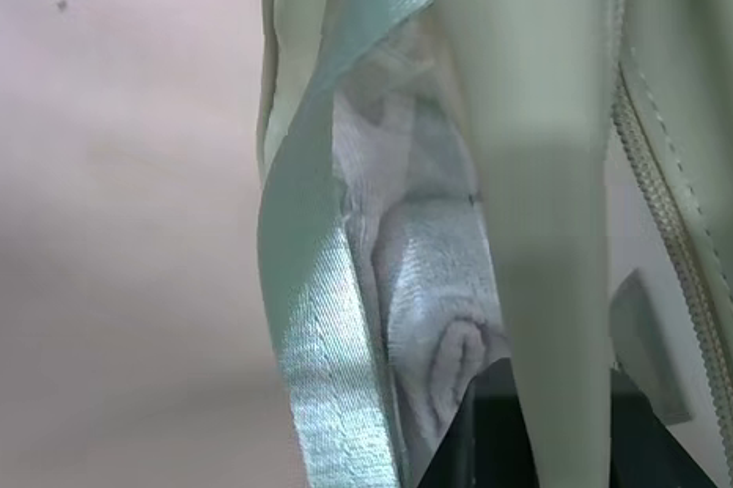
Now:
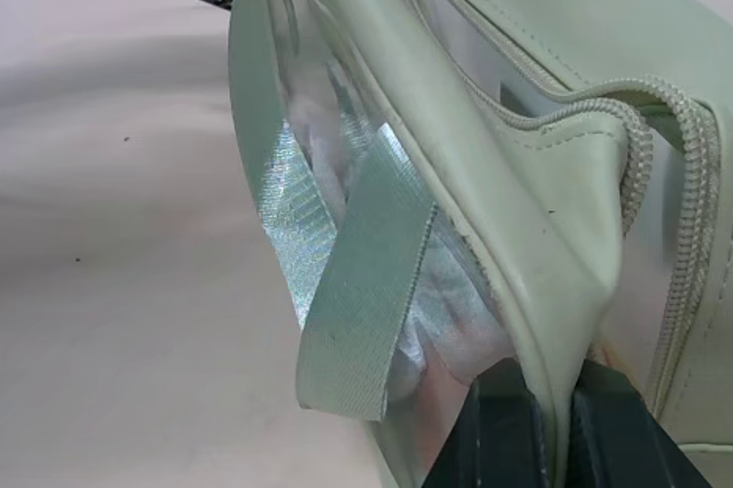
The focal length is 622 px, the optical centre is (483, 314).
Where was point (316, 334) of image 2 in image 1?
moved
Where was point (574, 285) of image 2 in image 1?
moved
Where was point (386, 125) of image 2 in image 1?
moved
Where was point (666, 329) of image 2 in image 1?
moved
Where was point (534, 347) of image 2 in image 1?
moved
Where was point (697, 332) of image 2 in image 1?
moved
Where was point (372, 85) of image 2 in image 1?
moved
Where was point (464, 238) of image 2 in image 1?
moved
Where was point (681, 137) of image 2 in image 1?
moved
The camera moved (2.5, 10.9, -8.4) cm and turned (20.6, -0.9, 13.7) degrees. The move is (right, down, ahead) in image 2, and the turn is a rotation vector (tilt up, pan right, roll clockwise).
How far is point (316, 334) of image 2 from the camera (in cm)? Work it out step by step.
In image 1: it moved, so can't triangulate
Depth ~ 13.2 cm
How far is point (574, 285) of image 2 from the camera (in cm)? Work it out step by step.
In image 1: it moved, so can't triangulate
Depth ~ 8.7 cm
